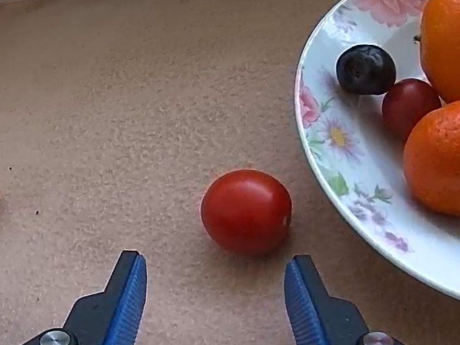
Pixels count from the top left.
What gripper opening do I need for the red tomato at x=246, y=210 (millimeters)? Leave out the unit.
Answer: 33
